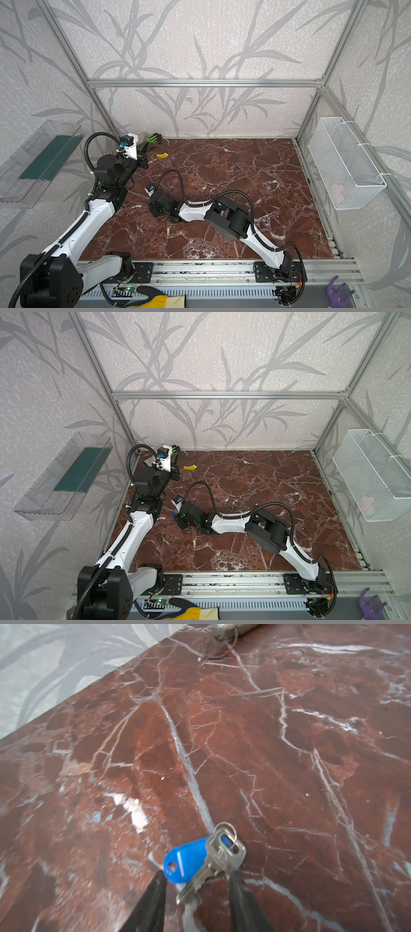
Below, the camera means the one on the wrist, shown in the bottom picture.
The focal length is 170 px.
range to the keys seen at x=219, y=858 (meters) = 0.11
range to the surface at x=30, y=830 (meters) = 0.15
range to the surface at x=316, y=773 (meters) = 0.14
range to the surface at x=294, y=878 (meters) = 0.11
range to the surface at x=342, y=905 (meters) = 0.10
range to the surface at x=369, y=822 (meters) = 0.12
